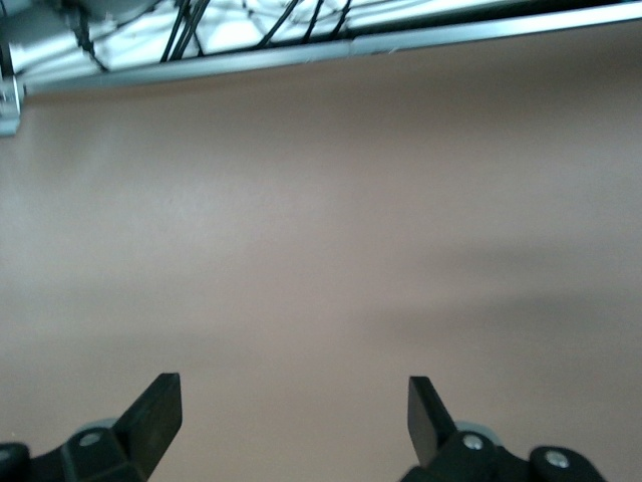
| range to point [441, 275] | 42.7 cm |
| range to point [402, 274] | 43.2 cm |
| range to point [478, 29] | 40.7 cm |
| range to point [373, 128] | 42.7 cm |
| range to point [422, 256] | 42.8 cm |
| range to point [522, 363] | 42.3 cm |
